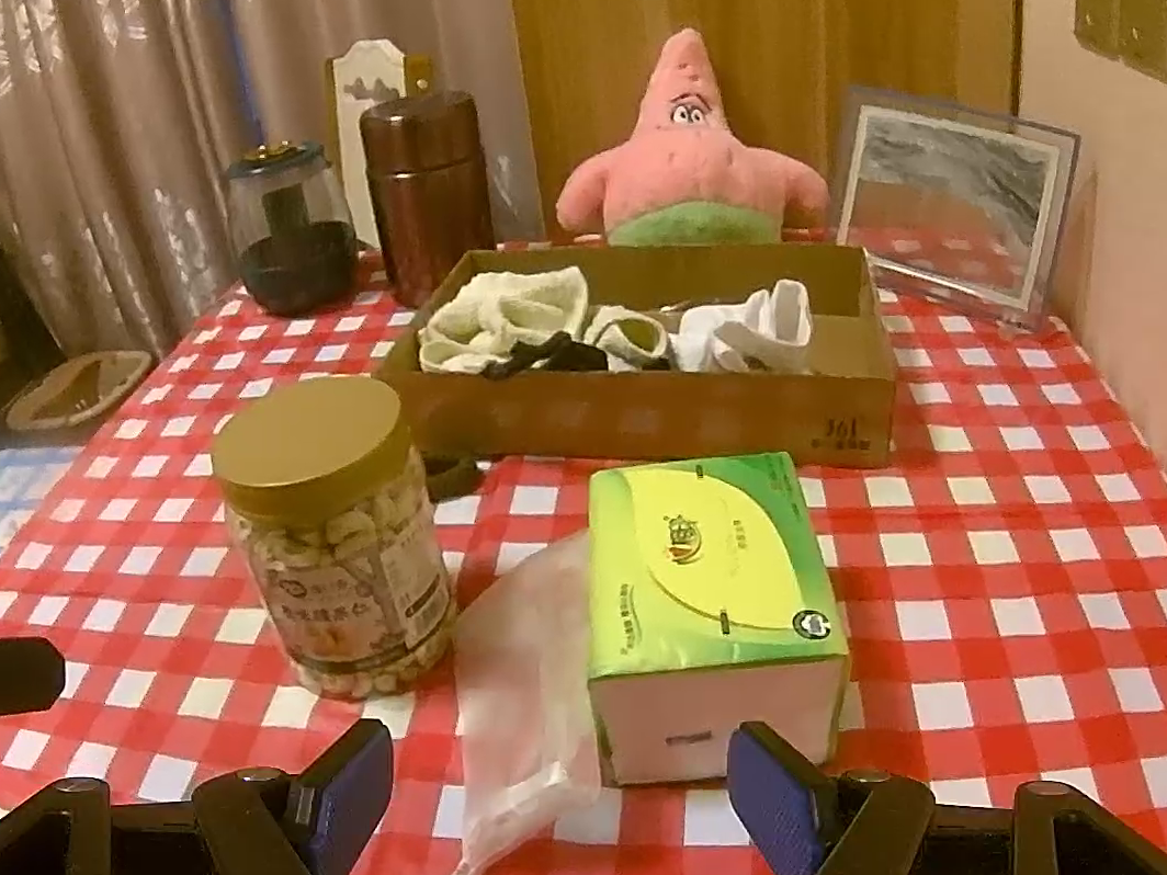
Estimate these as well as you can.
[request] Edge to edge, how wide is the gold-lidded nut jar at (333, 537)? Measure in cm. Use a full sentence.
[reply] The real-world width of the gold-lidded nut jar at (333, 537) is close to 9.2 centimetres.
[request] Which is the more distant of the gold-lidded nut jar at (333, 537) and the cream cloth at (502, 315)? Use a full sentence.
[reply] Of the pair the gold-lidded nut jar at (333, 537) and the cream cloth at (502, 315), the one farther out is the cream cloth.
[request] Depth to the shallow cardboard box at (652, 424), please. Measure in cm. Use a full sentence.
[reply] Seen from the camera, the shallow cardboard box at (652, 424) lies at a depth of 50.7 centimetres.
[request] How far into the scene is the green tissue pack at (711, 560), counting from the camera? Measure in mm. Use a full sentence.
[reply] Looking through the camera, the green tissue pack at (711, 560) is about 328 millimetres away.
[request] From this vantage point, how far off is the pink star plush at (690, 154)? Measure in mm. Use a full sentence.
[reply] The distance from the camera to the pink star plush at (690, 154) is 638 millimetres.
